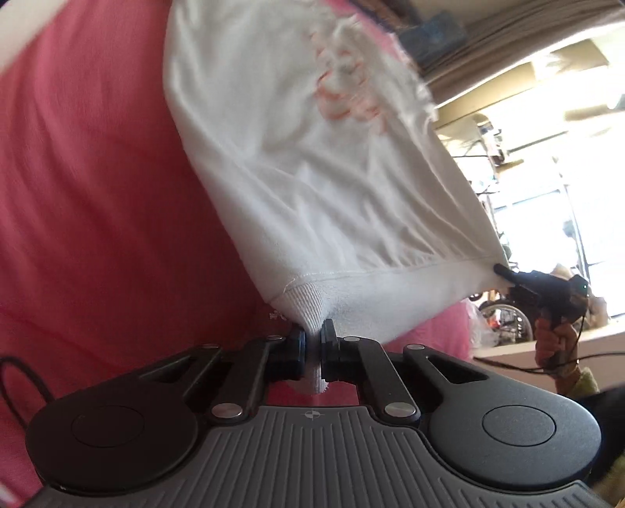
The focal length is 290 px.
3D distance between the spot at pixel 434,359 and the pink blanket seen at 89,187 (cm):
18
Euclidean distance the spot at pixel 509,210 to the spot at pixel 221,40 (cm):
327
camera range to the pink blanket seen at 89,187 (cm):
12
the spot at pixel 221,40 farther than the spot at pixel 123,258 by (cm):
7
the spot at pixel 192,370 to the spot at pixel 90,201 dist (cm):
12
